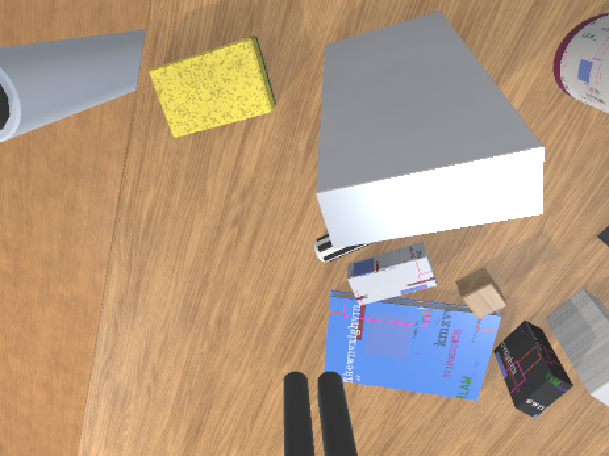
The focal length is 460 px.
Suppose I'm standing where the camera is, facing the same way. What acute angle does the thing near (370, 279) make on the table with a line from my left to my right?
approximately 23°
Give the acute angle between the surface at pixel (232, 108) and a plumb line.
approximately 90°
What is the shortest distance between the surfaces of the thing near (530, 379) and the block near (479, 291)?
approximately 46 mm
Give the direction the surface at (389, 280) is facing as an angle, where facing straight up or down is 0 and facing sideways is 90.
approximately 0°
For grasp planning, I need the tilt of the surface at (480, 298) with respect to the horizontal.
approximately 1°
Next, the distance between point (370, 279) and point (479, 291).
approximately 101 mm
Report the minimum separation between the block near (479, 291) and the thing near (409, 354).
approximately 6 mm
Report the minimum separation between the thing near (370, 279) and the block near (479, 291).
approximately 25 mm
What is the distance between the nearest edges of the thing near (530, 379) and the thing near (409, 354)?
approximately 6 mm
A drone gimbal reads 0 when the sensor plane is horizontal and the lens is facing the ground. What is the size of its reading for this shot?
approximately 27°
